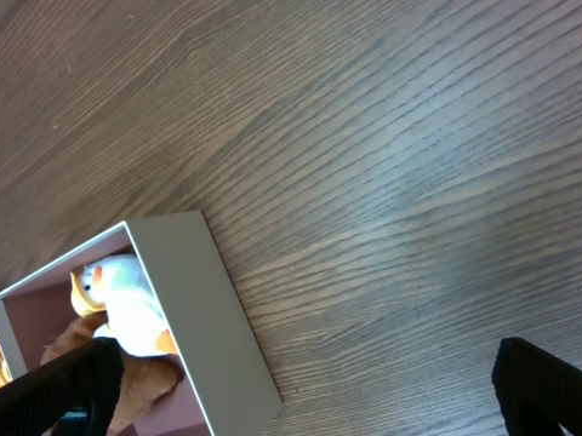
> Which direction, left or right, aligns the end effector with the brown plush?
For the brown plush, it's left.
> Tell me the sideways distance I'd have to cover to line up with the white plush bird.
Estimate: 16.9 centimetres to the left.
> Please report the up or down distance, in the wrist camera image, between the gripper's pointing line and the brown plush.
Move 21.3 centimetres down.
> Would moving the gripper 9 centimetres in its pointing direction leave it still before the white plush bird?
Yes
